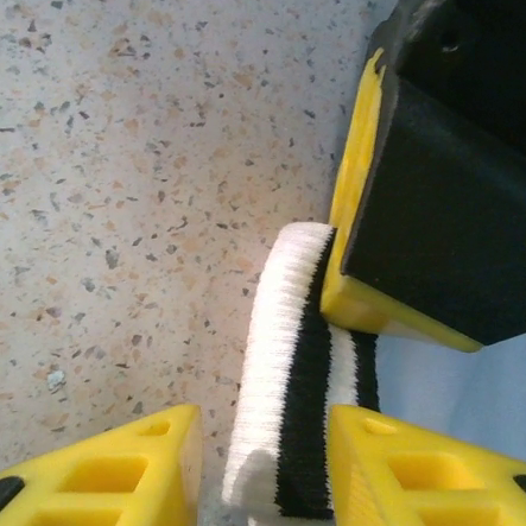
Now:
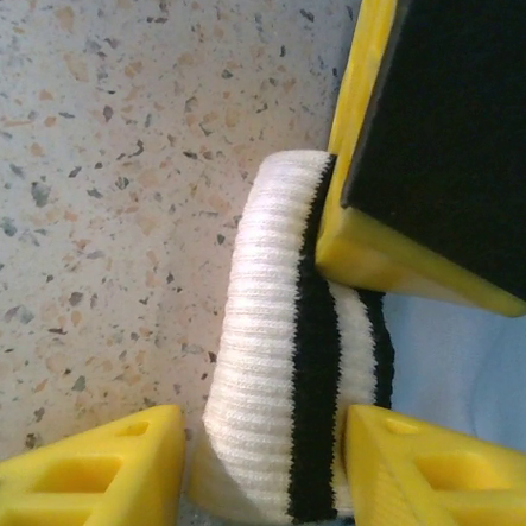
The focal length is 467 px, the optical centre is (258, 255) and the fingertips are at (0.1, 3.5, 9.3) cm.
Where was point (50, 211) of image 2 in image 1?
[119, 272]
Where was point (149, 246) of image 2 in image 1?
[191, 298]
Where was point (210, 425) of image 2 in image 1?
[234, 439]
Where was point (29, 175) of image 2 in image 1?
[104, 245]
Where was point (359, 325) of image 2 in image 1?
[348, 356]
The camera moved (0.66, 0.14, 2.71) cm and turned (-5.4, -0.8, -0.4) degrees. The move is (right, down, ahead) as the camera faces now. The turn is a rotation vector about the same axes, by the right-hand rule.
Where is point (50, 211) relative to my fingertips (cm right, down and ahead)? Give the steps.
Match in image 1: (119, 272)
Lens distortion: small
Without the rotation = (119, 272) rotated by (5.4, 0.8, 0.4) degrees = (126, 227)
Disparity in x = 126 - 50 = 76 px
Pixels from centre = 126 - 258 = -132 px
Depth = (focal length * move right - pixels from centre * move ahead) / disparity = (467 * 0.66 - (-132) * 2.71) / 76 = (308.22 - (-357.72)) / 76 = 665.94 / 76 = 8.8 cm
Right of the camera = (x - centre x) * depth / focal length = (50 - 258) * 8.8 / 467 = -3.9 cm
Down from the camera = (y - centre y) * depth / focal length = (211 - 255) * 8.8 / 467 = -0.8 cm
Offset = (right, down, depth) - fingertips = (-3.9, -0.8, 8.8) - (0.1, 3.5, 9.3) = (-4.0, -4.3, -0.5) cm
Between the fingers? no
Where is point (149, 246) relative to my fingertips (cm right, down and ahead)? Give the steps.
Match in image 1: (191, 298)
Lens distortion: small
Without the rotation = (191, 298) rotated by (5.4, 0.8, 0.4) degrees = (198, 253)
Disparity in x = 198 - 149 = 49 px
Pixels from centre = 198 - 258 = -60 px
Depth = (focal length * move right - pixels from centre * move ahead) / disparity = (467 * 0.66 - (-60) * 2.71) / 49 = (308.22 - (-162.6)) / 49 = 470.82 / 49 = 9.6 cm
Right of the camera = (x - centre x) * depth / focal length = (149 - 258) * 9.6 / 467 = -2.2 cm
Down from the camera = (y - centre y) * depth / focal length = (246 - 255) * 9.6 / 467 = -0.2 cm
Offset = (right, down, depth) - fingertips = (-2.2, -0.2, 9.6) - (0.1, 3.5, 9.3) = (-2.3, -3.7, 0.3) cm
Between the fingers? no
